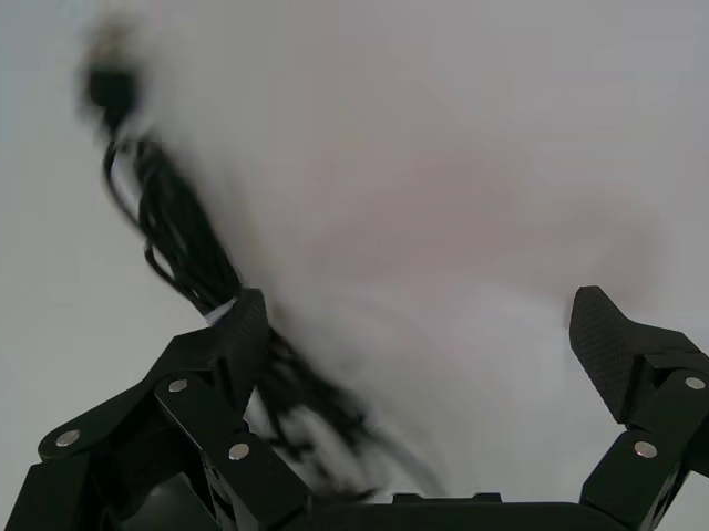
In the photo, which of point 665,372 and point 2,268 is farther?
point 2,268

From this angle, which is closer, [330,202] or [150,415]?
[150,415]

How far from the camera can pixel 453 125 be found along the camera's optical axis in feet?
0.50

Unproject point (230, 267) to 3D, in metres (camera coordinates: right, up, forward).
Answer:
(-0.045, -0.001, 0.181)

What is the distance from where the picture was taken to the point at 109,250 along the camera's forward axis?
0.630 ft

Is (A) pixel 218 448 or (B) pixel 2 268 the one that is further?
(B) pixel 2 268

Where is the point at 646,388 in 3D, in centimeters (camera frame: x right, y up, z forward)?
(7.0, -3.0, 11.0)

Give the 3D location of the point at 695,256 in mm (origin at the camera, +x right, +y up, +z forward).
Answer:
(106, 3, 143)

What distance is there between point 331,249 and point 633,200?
9.9cm

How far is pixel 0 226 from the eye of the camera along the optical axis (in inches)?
7.89

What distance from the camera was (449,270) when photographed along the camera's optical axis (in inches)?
6.39

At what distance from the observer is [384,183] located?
0.528 feet

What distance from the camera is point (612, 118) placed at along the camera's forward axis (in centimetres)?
14.0

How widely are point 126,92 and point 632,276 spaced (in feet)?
0.60

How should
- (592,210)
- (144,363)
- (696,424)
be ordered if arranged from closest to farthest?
(696,424) < (592,210) < (144,363)

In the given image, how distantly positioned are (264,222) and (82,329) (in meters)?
0.09

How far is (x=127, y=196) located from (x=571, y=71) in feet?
0.52

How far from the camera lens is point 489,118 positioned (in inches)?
5.87

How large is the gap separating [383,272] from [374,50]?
72 millimetres

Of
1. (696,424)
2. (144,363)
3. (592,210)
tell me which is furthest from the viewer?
(144,363)

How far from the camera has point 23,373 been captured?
21.5 cm

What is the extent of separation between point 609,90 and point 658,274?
60 mm

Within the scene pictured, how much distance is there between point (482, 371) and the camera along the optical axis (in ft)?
0.55
